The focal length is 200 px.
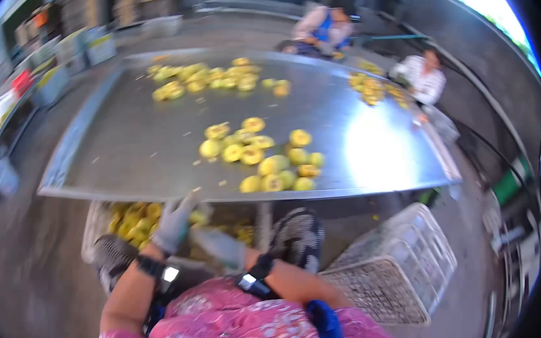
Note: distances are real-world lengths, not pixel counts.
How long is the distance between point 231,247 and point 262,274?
8.0cm

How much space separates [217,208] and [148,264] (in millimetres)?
624

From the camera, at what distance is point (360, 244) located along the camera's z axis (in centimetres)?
77.7

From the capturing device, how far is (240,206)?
89.6 cm

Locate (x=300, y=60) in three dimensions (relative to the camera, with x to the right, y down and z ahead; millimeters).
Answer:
(277, -954, 1554)

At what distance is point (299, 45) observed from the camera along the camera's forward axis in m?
1.280

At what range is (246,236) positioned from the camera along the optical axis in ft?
2.876

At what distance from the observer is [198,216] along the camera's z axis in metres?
0.377

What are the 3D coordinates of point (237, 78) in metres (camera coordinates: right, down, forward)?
(-0.155, -0.443, 0.896)

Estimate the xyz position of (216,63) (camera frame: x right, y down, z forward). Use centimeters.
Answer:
(-32.9, -67.0, 109.9)

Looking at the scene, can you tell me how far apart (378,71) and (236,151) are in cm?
173.3

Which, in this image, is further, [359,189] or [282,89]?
[282,89]

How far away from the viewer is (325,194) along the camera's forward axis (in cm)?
63.1

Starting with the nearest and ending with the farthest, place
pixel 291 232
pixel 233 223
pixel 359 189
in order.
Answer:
pixel 291 232 < pixel 359 189 < pixel 233 223

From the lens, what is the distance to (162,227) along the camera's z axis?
33.8 cm

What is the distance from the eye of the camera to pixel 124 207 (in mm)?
665

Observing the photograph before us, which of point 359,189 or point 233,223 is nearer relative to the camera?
point 359,189

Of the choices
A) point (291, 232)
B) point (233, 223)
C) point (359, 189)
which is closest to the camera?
point (291, 232)

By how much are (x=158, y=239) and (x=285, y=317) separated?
0.906 ft

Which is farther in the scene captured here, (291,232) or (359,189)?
(359,189)

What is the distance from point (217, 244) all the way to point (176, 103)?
67.8 cm

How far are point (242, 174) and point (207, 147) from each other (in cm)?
14.8

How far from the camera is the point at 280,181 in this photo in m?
0.588
